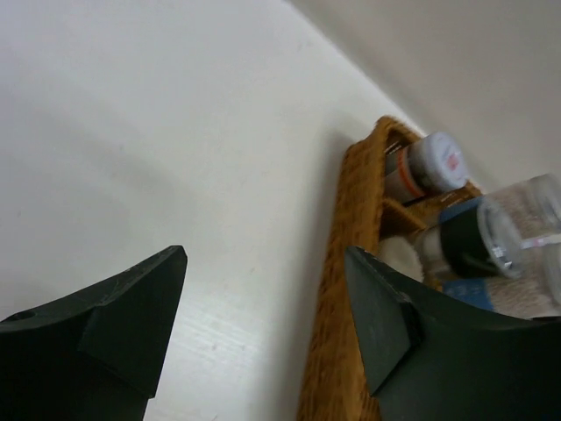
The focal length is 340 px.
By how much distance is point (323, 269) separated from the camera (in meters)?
0.327

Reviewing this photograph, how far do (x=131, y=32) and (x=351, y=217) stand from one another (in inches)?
10.23

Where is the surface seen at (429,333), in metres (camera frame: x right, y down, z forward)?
(0.030, 0.023, 0.066)

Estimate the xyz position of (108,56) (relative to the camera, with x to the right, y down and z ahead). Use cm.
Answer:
(-13.6, -13.1, 27.8)

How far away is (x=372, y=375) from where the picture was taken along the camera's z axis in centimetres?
10.6

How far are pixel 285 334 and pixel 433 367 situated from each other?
0.758 ft

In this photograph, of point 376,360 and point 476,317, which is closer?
point 476,317

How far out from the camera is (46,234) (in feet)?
0.695

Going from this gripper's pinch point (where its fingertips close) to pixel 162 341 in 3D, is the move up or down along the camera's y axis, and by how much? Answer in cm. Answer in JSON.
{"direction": "down", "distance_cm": 2.9}

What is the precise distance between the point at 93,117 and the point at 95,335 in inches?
8.76

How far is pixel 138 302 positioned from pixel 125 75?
243mm

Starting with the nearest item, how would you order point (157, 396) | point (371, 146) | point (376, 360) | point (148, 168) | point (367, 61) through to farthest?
1. point (376, 360)
2. point (157, 396)
3. point (148, 168)
4. point (371, 146)
5. point (367, 61)

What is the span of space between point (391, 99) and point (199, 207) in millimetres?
408

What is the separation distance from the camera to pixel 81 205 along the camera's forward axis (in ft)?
0.750

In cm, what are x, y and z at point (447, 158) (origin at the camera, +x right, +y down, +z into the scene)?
(17.1, -5.6, 33.4)

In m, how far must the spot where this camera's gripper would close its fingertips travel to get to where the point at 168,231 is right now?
0.131

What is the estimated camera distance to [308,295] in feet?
1.020

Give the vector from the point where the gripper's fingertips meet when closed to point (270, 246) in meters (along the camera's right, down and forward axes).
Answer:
(0.001, 0.011, 0.157)

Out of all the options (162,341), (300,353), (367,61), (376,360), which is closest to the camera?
(376,360)

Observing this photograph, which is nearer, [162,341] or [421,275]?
[162,341]

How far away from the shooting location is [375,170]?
331 millimetres

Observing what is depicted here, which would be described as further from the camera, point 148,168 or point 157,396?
point 148,168

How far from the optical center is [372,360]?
0.105 m

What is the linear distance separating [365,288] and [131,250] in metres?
0.180

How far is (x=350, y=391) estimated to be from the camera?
0.227 meters

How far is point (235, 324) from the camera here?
0.860 ft

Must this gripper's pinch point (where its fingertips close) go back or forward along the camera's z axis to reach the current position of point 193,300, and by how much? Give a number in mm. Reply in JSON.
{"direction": "forward", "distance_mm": 100}
